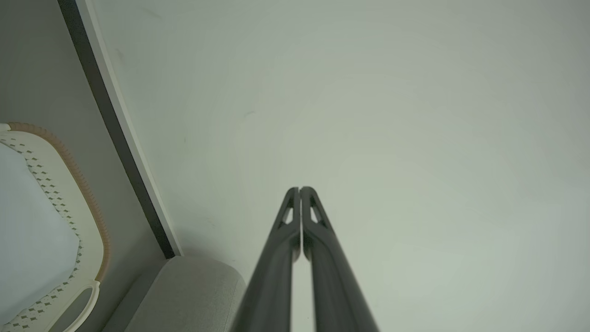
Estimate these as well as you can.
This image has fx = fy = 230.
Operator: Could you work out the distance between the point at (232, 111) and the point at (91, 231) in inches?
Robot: The point at (232, 111) and the point at (91, 231) are 14.6 inches apart.
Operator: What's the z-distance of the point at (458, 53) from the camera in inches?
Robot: The camera sees the point at (458, 53) at a depth of 18.4 inches.
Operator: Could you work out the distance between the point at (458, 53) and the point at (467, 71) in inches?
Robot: The point at (458, 53) and the point at (467, 71) sit about 1.8 inches from each other.
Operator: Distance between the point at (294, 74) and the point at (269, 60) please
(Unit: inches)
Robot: The direct distance between the point at (294, 74) and the point at (269, 60) works out to 2.4 inches.
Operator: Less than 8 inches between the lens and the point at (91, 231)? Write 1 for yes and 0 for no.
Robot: 0
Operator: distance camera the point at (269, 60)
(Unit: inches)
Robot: From where the picture was taken, the point at (269, 60) is about 19.2 inches away.
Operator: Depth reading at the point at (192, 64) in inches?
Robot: As far as I can tell, the point at (192, 64) is 19.4 inches from the camera.
